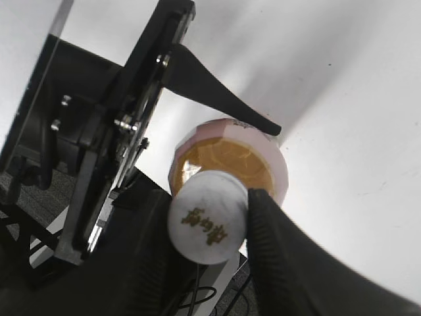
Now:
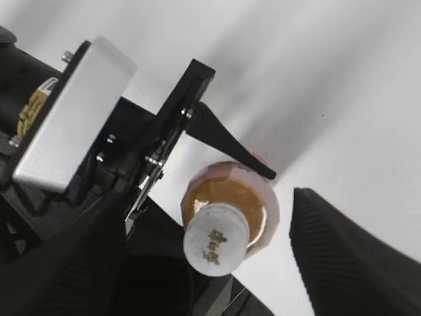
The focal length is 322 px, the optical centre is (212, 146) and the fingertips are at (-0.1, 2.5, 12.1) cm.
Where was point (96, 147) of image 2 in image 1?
[50, 114]
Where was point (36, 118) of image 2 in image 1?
out of view
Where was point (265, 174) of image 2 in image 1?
[267, 129]
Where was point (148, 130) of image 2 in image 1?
[116, 87]
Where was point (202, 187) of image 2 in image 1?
[191, 152]
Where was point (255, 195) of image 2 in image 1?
[257, 157]
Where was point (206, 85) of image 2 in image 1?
[186, 24]
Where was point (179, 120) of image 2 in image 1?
[155, 70]
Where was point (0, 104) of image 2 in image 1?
out of view
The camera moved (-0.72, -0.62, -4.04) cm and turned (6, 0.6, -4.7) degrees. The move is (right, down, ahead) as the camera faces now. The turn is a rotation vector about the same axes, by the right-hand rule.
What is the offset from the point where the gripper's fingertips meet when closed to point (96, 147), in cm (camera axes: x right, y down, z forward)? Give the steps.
Match in image 1: (50, 114)
Lens distortion: small
With the camera's turn undone = (50, 114) rotated by (-6, -0.6, 4.7) degrees = (49, 134)
Parallax in x = 49 - 96 = -47 px
Pixels from centre = 49 - 212 = -163 px
Depth = (focal length × move right - pixels from centre × move ahead) / parallax = (322 × (-0.72) - (-163) × (-4.04)) / (-47) = (-231.84 - 658.52) / (-47) = -890.36 / (-47) = 18.9 cm
Right of the camera = (x - centre x) × depth / focal length = (96 - 212) × 18.9 / 322 = -6.8 cm
Down from the camera = (y - centre y) × depth / focal length = (147 - 146) × 18.9 / 322 = 0.1 cm
Offset = (right, down, depth) - fingertips = (-6.8, 0.1, 18.9) - (-0.1, 2.5, 12.1) = (-6.7, -2.4, 6.8) cm
If I closed now, would that point be between the fingertips? no
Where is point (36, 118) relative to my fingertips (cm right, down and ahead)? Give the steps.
Match in image 1: out of view, so can't triangulate
Depth by eye ≈ 13.7 cm
Right of the camera = (x - centre x) × depth / focal length = (36 - 212) × 13.7 / 322 = -7.5 cm
Down from the camera = (y - centre y) × depth / focal length = (118 - 146) × 13.7 / 322 = -1.2 cm
Offset = (right, down, depth) - fingertips = (-7.5, -1.2, 13.7) - (-0.1, 2.5, 12.1) = (-7.4, -3.7, 1.6) cm
If I closed now, would that point be between the fingertips? no
